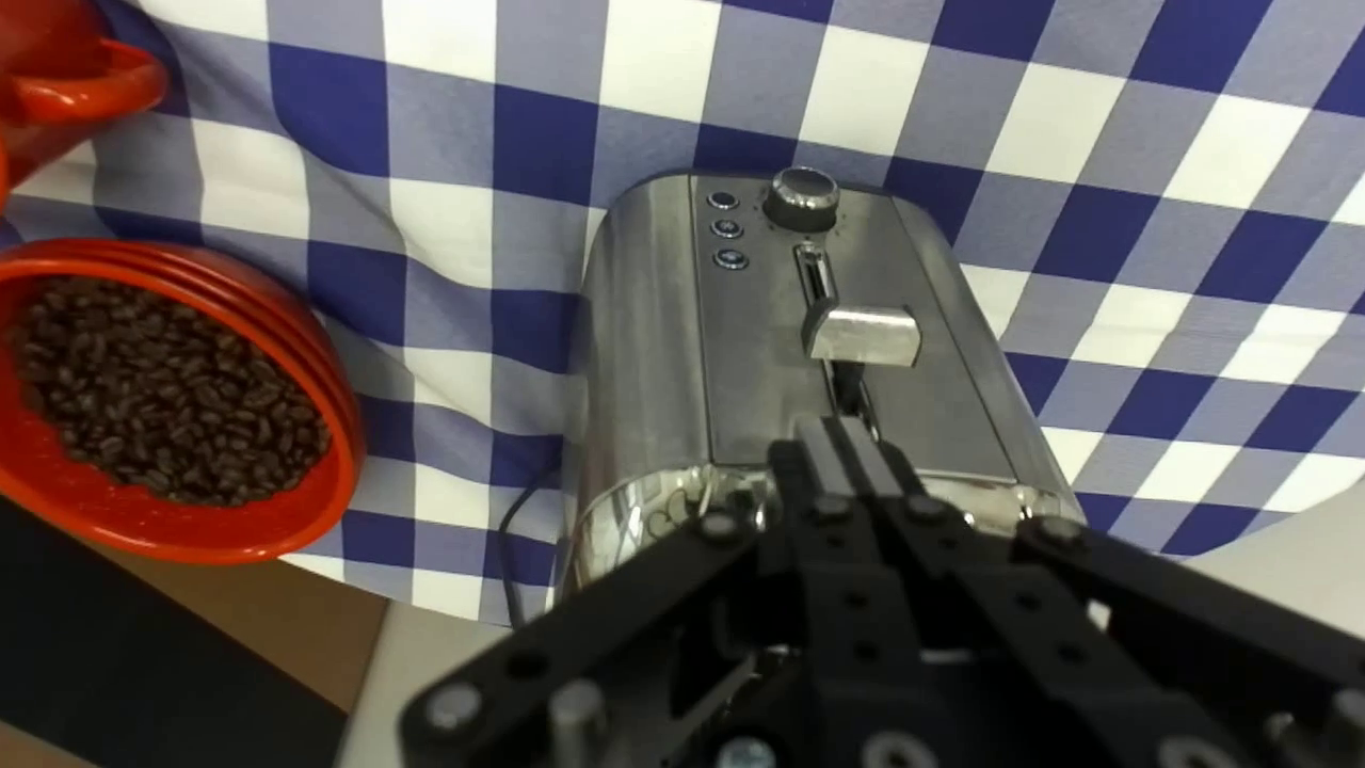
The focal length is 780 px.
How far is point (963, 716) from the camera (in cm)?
8.7
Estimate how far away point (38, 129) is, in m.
0.250
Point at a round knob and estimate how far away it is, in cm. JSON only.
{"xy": [803, 198], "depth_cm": 27.6}
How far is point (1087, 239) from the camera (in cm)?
35.2
